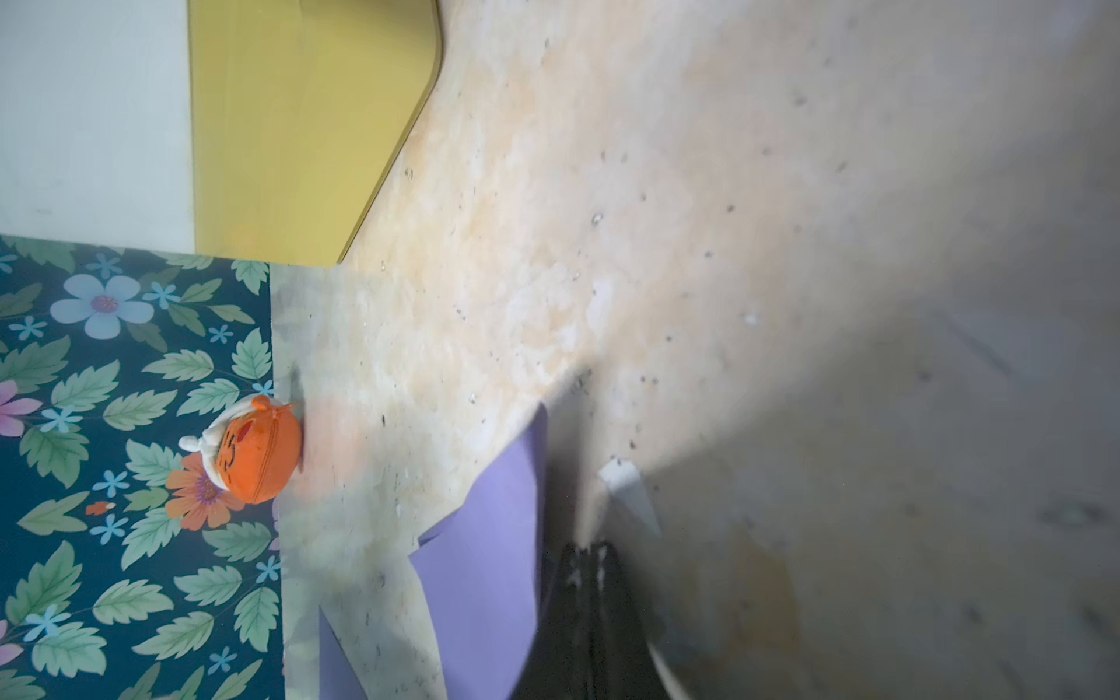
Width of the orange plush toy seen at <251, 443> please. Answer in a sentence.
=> I'd put it at 9.9 cm.
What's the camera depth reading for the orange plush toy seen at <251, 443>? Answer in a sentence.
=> That's 36.5 cm.
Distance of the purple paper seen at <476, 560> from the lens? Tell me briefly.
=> Looks like 13.5 cm.
